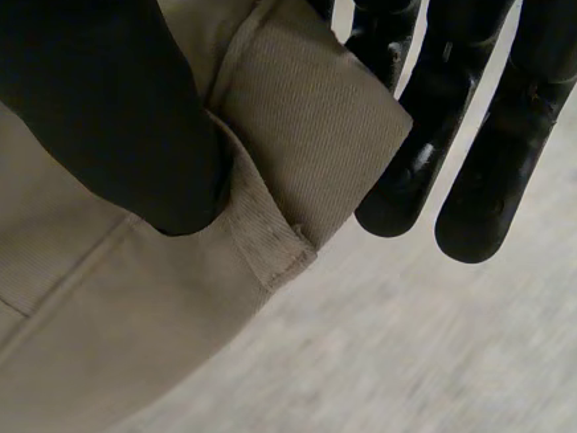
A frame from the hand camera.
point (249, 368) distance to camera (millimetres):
544
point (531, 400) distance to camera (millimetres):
530
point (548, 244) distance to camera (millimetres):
641
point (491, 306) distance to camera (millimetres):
592
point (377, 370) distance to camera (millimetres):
546
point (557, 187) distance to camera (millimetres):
691
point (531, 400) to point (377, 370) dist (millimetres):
166
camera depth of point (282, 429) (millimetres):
508
